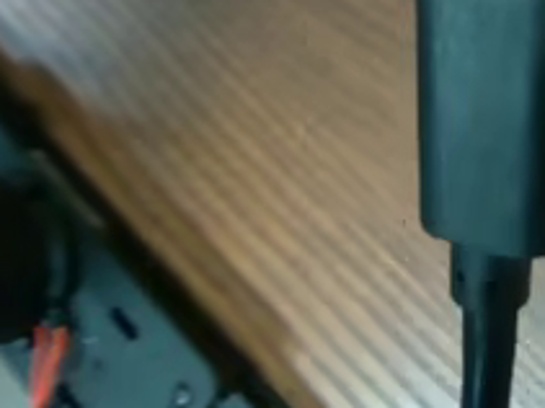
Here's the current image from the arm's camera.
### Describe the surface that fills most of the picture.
It is a brown surface with a striped, wood-grain look.

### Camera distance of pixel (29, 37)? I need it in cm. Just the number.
38.8

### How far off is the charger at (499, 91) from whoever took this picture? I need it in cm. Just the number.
7.6

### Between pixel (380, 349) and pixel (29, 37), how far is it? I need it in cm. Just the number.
20.5

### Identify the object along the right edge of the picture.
A black plug-like block with a cable

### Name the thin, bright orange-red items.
Wires

